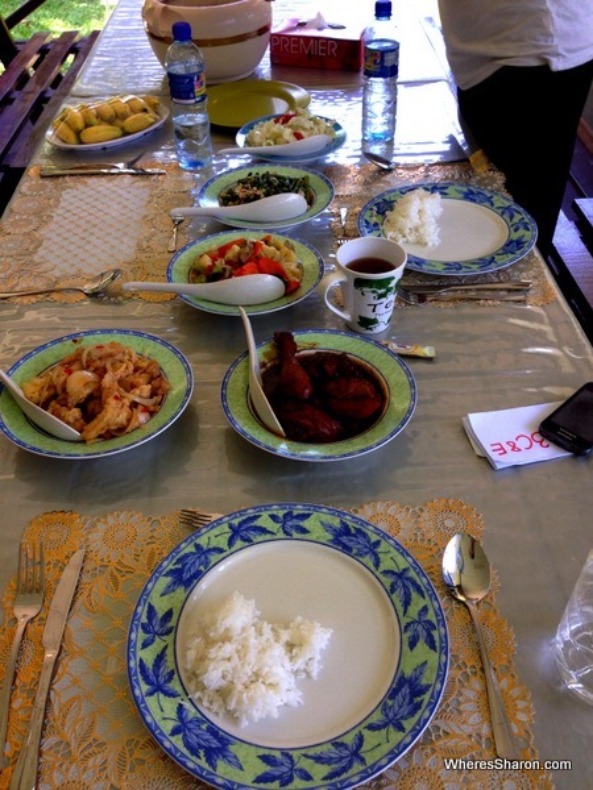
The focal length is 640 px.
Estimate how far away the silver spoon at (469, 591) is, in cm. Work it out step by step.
Edges: (462, 534), (496, 755)
Real span parallel to the image plane ≈ 24.5 cm
Span in the image = √((496 - 462)² + (755 - 534)²) = 224 px
Depth = focal length · real span / span in the image = 640 · 24.5 / 224 = 70.0 cm
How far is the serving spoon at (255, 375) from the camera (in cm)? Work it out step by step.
Edges: (240, 307), (280, 437)
Real span parallel to the image plane ≈ 17.7 cm
Span in the image = √((280 - 240)² + (437 - 307)²) = 136 px
Depth = focal length · real span / span in the image = 640 · 17.7 / 136 = 83.3 cm
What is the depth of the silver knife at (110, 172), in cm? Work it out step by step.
Edges: (39, 173), (165, 170)
Real span parallel to the image plane ≈ 30.5 cm
Span in the image = √((165 - 39)² + (173 - 170)²) = 126 px
Depth = focal length · real span / span in the image = 640 · 30.5 / 126 = 154.9 cm
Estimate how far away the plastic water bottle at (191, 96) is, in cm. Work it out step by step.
Edges: (180, 21), (195, 171)
Real span parallel to the image plane ≈ 35.7 cm
Span in the image = √((195 - 180)² + (171 - 21)²) = 151 px
Depth = focal length · real span / span in the image = 640 · 35.7 / 151 = 151.3 cm
